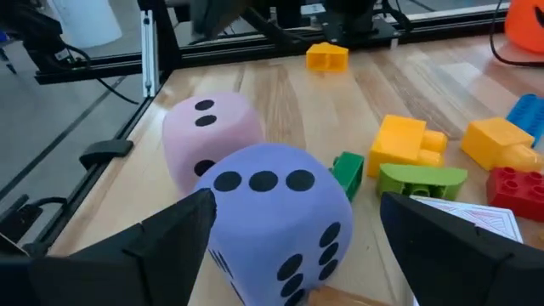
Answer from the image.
What's the distance from my viewpoint to pixel <254, 47>, in cm? -> 52.4 cm
What's the distance from my viewpoint to pixel <479, 163>, in cm? -> 25.5 cm
What's the distance from my viewpoint to pixel <221, 90>, in cm? -> 44.3 cm
What's the distance from my viewpoint to pixel <438, 285>, in cm? -> 7.5 cm
What's the distance from my viewpoint to pixel <202, 249>, in cm? -> 9.4 cm
What's the distance from my viewpoint to pixel <416, 81>, in cm? -> 39.5 cm
